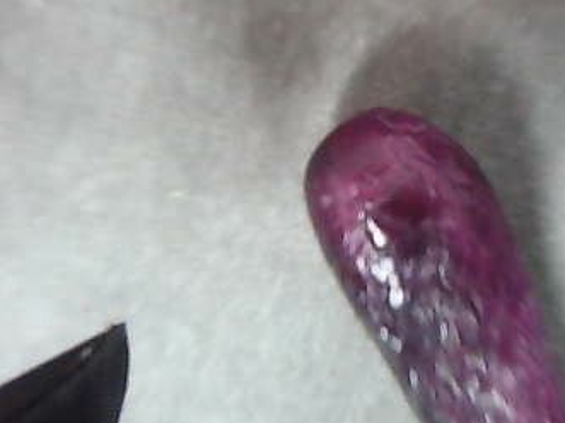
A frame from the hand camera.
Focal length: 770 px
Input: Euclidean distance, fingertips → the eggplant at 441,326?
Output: Around 3.1 centimetres to the eggplant at 441,326.
